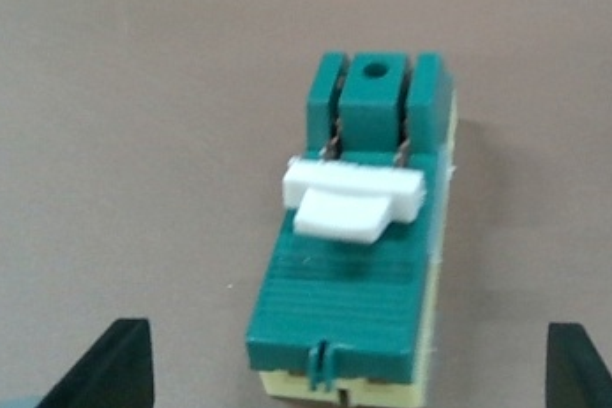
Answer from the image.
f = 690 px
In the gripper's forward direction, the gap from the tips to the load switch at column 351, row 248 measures 2.9 centimeters.
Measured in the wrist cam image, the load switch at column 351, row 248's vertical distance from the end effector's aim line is 1.9 centimeters up.
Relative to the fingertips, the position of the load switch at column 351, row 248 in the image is higher.
